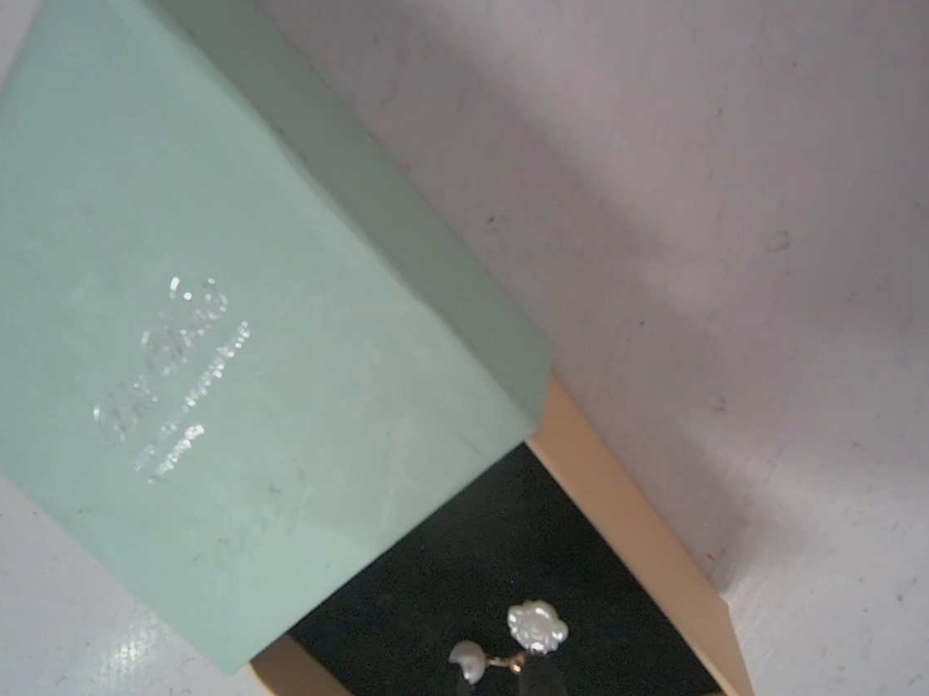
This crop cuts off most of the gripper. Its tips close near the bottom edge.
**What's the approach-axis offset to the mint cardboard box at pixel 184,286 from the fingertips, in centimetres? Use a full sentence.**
In the pointing direction, the distance still to close between the jaws and the mint cardboard box at pixel 184,286 is 2.4 cm.

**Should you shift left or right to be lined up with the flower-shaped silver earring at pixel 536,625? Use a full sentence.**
For alignment with the flower-shaped silver earring at pixel 536,625, the direction of travel is right.

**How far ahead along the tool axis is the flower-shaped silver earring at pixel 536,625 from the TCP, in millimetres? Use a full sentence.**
To be level with the flower-shaped silver earring at pixel 536,625, the gripper must still advance 30 mm.

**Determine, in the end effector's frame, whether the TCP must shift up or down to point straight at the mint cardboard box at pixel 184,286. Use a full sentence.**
To aim directly at the mint cardboard box at pixel 184,286, the end effector must shift, in its own frame, up.

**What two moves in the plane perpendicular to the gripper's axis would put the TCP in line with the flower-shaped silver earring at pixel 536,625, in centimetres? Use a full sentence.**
To line the gripper up with the flower-shaped silver earring at pixel 536,625 in its own frame, it should move 1.8 cm right and 2.2 cm down.

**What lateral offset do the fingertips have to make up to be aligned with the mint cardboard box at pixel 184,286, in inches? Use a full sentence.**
Seen from the wrist camera, the mint cardboard box at pixel 184,286 is offset from the fingertips by 1.8 in left.

